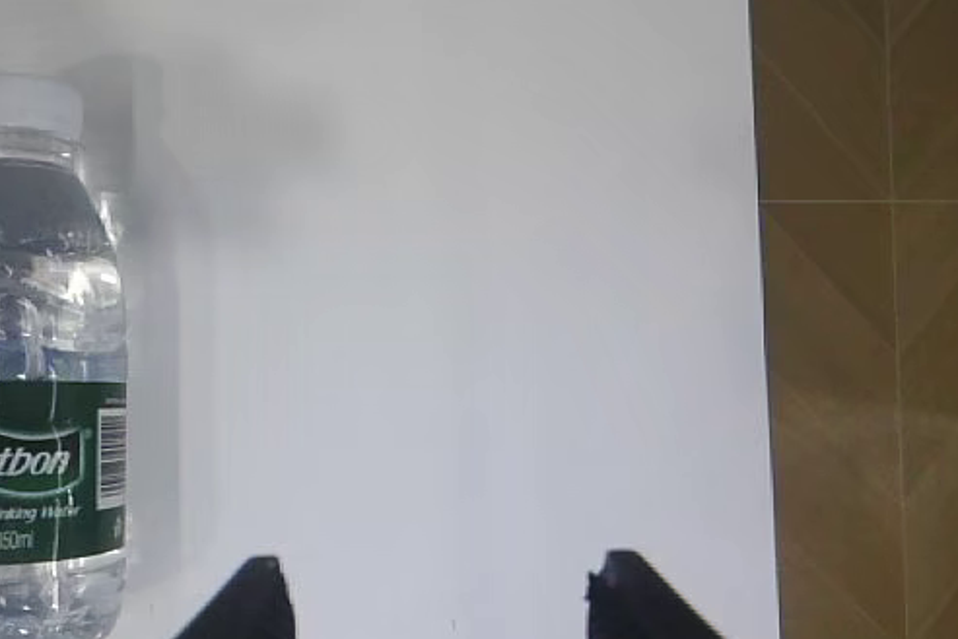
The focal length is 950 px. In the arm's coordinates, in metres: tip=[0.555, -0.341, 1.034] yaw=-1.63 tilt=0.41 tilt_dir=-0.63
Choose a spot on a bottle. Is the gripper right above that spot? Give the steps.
Bottle: at (22, 344)
Going straight down, the gripper lands at: (278, 395)
Offset right in the picture ≈ -0.078 m
Offset up in the picture ≈ 0.023 m
Picture right, in the arm's axes = (cos(yaw), sin(yaw)) = (cos(-1.63), sin(-1.63)) = (-0.059, -0.998)
Picture up, in the arm's axes = (-sin(yaw), cos(yaw)) = (0.998, -0.059)
Move = offset right · picture right + offset up · picture up = -0.078 · (-0.059, -0.998) + 0.023 · (0.998, -0.059) = (0.028, 0.076) m
Target = tip + move = (0.555, -0.341) + (0.028, 0.076) = (0.583, -0.265) m
Length of the move = √(0.028² + 0.076²) = 0.081 m
Lined up (within 0.02 m)? 0.081 ≥ 0.02, so no
